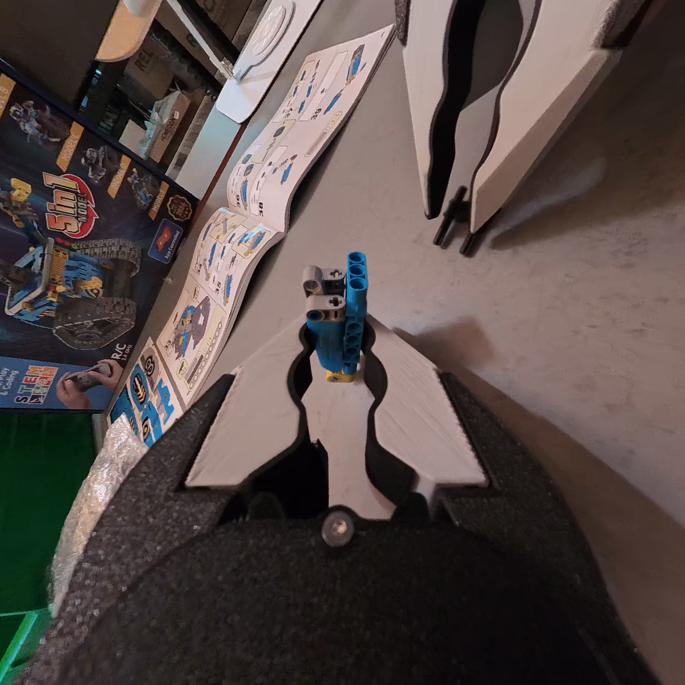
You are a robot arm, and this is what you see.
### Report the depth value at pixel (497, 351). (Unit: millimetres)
126 millimetres

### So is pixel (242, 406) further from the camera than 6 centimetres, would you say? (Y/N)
Y

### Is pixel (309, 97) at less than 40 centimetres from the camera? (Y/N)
Y

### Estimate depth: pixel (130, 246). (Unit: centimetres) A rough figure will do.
35 centimetres

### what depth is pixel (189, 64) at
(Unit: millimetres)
1383 millimetres

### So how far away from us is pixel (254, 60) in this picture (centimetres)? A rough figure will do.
39 centimetres

